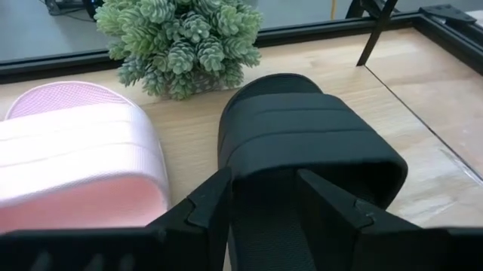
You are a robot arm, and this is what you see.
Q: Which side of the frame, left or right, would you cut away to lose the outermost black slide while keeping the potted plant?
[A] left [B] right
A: B
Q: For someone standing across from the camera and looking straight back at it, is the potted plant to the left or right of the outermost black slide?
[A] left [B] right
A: B
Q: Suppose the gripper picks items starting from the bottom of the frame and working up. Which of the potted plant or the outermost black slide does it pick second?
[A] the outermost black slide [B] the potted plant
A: B
